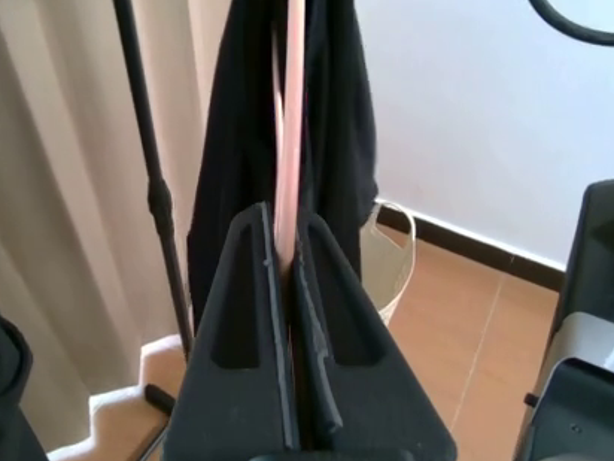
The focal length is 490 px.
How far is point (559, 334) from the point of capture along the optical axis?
1.387ft

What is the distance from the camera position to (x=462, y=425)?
1261 mm

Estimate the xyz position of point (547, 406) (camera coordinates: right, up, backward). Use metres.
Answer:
(0.183, -0.136, -0.394)

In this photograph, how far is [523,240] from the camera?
1511 mm

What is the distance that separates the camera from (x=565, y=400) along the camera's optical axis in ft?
1.29

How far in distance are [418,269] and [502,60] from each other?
0.66m

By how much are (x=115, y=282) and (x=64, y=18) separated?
1.879 ft

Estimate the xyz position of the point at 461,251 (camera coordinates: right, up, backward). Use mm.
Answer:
(489, -66, -1631)

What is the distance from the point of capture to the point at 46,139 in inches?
28.62

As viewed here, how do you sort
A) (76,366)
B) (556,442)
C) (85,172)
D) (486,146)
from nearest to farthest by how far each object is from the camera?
(556,442), (85,172), (76,366), (486,146)

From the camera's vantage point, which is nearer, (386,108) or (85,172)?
(85,172)

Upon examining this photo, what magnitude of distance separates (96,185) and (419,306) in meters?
1.02

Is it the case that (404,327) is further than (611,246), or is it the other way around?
(404,327)

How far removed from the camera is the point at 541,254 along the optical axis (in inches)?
59.37

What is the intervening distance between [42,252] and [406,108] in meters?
1.05

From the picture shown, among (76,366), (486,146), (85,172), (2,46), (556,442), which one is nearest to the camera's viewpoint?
(556,442)

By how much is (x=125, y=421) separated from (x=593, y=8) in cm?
145.2

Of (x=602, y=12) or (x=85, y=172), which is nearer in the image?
(x=85, y=172)

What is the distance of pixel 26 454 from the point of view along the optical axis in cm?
41.0

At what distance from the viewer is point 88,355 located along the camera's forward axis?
1.09m

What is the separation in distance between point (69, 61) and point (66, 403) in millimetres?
761

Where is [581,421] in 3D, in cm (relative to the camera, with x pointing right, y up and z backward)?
(20.5, -14.4, -38.7)

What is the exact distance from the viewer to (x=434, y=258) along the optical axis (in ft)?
5.40
